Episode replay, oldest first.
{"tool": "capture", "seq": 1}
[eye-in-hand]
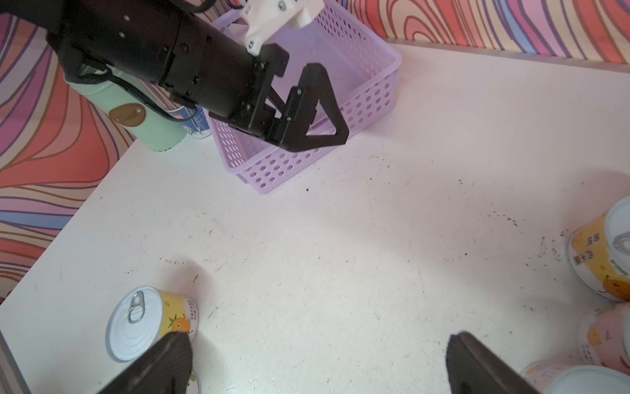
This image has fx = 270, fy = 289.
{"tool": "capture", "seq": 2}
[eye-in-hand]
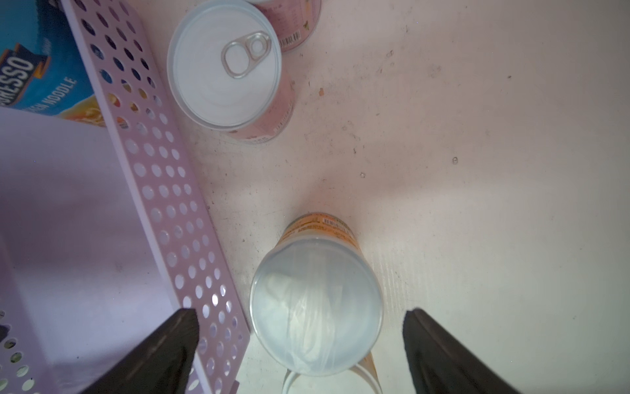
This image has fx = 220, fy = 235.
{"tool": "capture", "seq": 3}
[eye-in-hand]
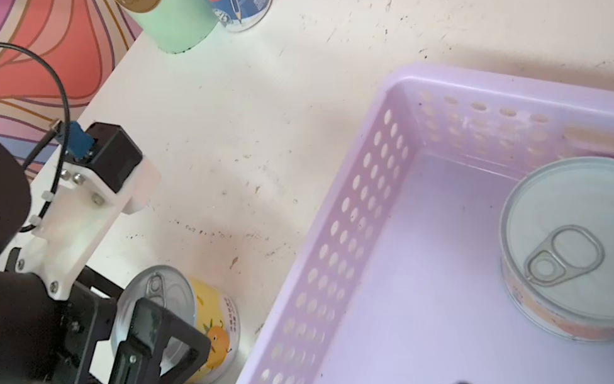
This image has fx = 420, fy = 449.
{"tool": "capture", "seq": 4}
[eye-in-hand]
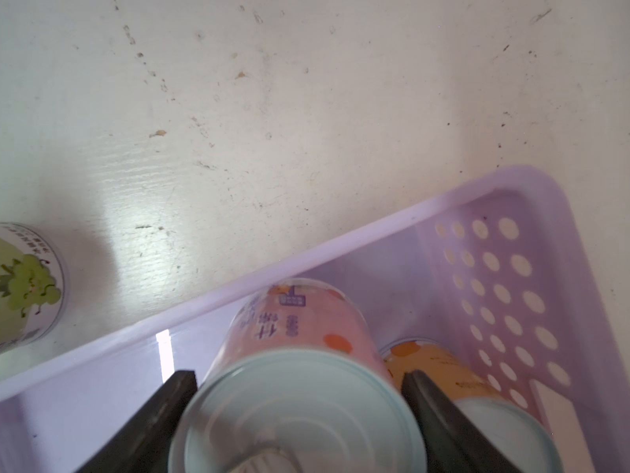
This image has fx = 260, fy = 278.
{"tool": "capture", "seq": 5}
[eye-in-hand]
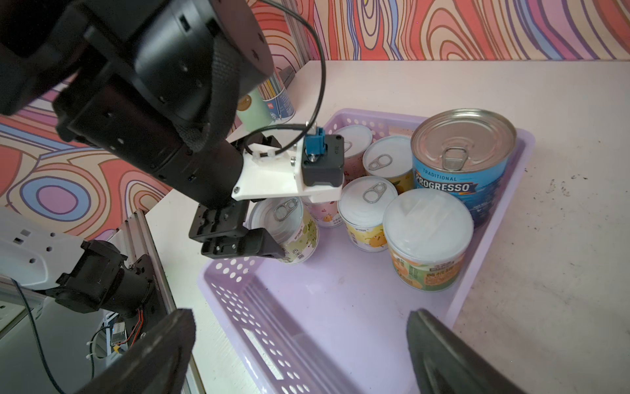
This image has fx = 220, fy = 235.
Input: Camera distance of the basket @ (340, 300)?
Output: roughly 286 mm
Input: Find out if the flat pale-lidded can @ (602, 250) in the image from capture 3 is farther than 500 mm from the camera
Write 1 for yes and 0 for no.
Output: 0
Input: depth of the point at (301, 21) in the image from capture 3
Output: roughly 436 mm
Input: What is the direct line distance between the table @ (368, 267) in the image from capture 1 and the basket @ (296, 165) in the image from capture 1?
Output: roughly 167 mm
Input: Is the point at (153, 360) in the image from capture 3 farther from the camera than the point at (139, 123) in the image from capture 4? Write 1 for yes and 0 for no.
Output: 1
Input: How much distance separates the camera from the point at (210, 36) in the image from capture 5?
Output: roughly 108 mm
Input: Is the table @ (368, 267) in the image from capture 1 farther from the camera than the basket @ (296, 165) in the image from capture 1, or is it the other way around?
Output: the basket
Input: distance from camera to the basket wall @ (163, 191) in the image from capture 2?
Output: roughly 165 mm
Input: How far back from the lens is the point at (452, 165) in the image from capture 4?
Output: roughly 179 mm
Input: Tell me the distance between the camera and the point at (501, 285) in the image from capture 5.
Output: roughly 234 mm
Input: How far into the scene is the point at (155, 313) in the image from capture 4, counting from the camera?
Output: roughly 167 mm
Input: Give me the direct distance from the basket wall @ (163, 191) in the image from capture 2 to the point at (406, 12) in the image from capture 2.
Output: roughly 238 mm
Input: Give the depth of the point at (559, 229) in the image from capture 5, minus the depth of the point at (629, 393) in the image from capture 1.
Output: 73 mm
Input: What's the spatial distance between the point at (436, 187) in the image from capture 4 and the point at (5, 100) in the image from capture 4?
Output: roughly 280 mm
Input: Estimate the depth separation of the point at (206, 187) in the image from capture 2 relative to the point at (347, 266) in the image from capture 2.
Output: roughly 93 mm
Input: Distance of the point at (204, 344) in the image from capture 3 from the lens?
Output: roughly 253 mm
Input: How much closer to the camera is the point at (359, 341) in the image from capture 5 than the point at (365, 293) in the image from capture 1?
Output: 49 mm
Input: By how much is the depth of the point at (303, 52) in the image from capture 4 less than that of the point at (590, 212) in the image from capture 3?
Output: 53 mm
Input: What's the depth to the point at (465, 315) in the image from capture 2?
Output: roughly 201 mm
